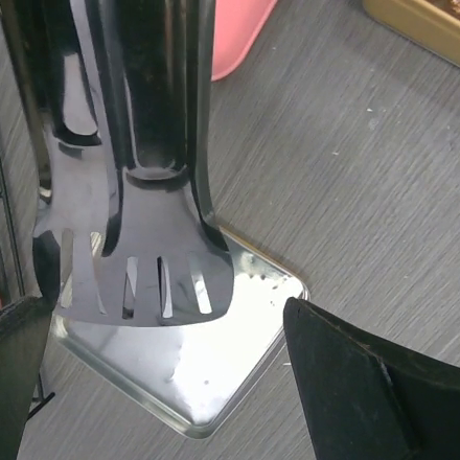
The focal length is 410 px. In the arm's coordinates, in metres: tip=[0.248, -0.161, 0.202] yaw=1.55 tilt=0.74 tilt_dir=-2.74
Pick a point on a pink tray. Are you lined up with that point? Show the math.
Pink tray: at (239, 18)
Where the gripper would land if lowered straight down: (250, 228)
Gap right in the picture ≈ -0.011 m
Gap up in the picture ≈ 0.150 m
Picture right, in the arm's axes = (cos(yaw), sin(yaw)) = (cos(1.55), sin(1.55)) = (0.021, 1.000)
Picture up, in the arm's axes = (-sin(yaw), cos(yaw)) = (-1.000, 0.021)
Move = gap right × picture right + gap up × picture up = -0.011 × (0.021, 1.000) + 0.150 × (-1.000, 0.021) = (-0.150, -0.008) m
Goal = tip + move = (0.248, -0.161) + (-0.150, -0.008) = (0.098, -0.169) m
Length of the move = √((-0.150)² + (-0.008)²) = 0.150 m
Lined up (within 0.02 m)? 0.150 ≥ 0.02, so no
